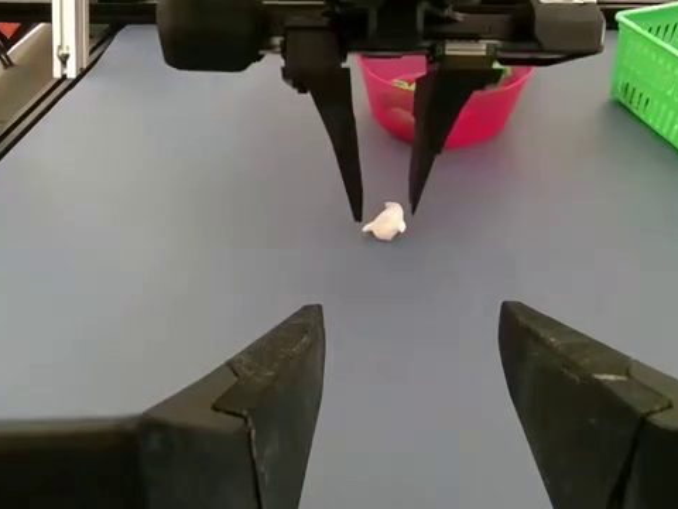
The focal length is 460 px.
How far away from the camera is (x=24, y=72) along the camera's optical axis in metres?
2.183

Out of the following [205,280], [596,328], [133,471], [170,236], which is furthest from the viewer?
[170,236]

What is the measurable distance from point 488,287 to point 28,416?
8.55 inches

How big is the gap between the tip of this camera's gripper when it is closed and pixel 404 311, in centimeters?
11.7

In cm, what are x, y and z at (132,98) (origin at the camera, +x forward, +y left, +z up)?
(37.6, 16.5, 12.5)

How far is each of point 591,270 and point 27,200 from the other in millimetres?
339

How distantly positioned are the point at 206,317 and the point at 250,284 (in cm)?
2.7

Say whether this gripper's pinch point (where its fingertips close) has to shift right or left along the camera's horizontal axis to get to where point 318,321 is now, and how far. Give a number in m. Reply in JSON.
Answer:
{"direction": "left", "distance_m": 0.021}

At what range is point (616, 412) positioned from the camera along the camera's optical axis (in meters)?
0.061

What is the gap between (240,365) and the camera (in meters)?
0.074

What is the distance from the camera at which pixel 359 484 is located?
0.575 feet

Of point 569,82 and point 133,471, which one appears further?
point 569,82

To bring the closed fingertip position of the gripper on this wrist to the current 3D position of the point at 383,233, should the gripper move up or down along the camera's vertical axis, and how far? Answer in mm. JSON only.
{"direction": "up", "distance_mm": 29}

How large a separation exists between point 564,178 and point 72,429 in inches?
11.65

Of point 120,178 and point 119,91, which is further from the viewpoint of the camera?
point 119,91

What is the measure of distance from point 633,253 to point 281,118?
248mm

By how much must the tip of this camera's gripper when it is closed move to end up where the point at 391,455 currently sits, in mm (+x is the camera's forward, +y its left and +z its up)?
(72, -4, -62)

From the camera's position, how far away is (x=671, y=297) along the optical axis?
216 mm

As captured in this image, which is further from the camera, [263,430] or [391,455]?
[391,455]

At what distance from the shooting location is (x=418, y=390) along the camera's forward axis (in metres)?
0.198

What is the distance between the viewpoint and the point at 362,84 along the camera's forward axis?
36.2cm

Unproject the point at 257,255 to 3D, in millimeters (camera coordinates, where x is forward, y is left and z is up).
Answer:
(256, 44, 0)

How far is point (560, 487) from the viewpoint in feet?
0.254

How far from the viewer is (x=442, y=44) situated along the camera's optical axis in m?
0.197

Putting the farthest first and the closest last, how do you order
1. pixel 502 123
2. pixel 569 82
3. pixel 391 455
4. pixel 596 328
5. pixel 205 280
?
pixel 569 82 > pixel 502 123 > pixel 205 280 > pixel 596 328 > pixel 391 455

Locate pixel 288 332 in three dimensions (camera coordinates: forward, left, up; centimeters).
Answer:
(8.8, 0.9, -1.5)

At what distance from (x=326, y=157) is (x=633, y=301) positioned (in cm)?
19.8
